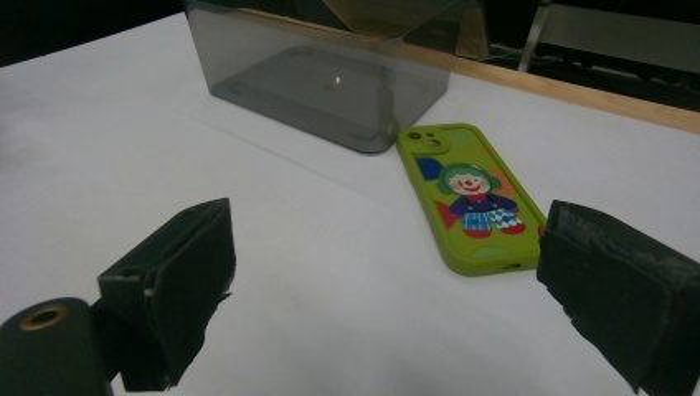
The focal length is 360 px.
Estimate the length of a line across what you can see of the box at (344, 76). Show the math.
Physical size ~ 25.0 cm
Opposite edges: (205, 76), (448, 76)
Size in pixels = 448 - 205 = 243 px
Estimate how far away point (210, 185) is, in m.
0.283
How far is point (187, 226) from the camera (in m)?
0.074
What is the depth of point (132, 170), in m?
0.297
